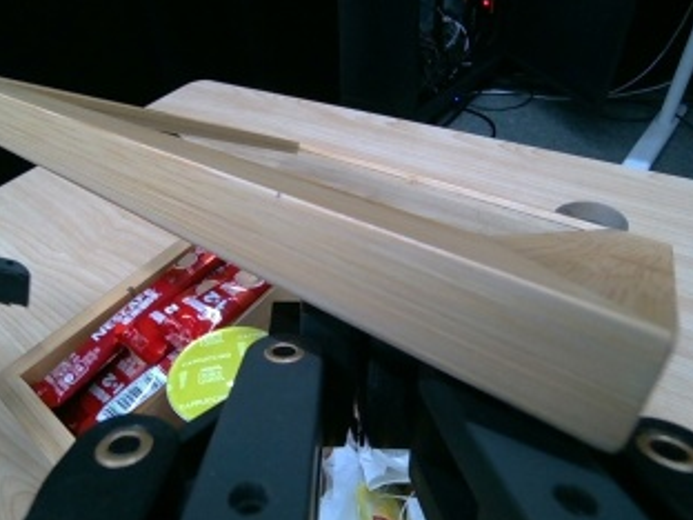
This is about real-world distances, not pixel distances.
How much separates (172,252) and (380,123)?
31.6 cm

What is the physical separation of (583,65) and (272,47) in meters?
0.939

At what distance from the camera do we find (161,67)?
107.0 centimetres

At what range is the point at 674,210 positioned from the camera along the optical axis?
14.81 inches

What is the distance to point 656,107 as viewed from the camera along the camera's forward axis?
5.693 ft

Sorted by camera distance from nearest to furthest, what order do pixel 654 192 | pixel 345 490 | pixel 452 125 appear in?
1. pixel 345 490
2. pixel 654 192
3. pixel 452 125

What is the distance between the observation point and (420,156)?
46.5 cm

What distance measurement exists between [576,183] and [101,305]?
36.8cm

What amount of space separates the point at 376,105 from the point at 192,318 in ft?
4.828

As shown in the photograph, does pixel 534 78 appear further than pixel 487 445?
Yes

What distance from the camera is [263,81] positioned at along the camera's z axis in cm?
131.1

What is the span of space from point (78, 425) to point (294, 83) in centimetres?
130.6

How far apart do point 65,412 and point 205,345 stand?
9.2 centimetres

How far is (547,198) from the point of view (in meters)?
0.400

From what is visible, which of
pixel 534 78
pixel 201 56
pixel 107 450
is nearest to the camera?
pixel 107 450

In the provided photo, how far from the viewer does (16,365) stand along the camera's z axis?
0.737 feet

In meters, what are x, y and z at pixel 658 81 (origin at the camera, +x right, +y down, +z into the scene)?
(1.053, -0.607, 1.724)

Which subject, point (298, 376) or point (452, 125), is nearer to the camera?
point (298, 376)

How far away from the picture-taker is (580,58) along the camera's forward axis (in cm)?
151.3

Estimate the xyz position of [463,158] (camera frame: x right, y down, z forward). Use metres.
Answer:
(0.106, -0.093, 0.455)

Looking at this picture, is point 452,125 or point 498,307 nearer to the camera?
point 498,307

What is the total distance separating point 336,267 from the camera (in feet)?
0.214

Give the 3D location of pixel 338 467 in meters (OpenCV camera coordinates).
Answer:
(-0.003, 0.078, 0.181)
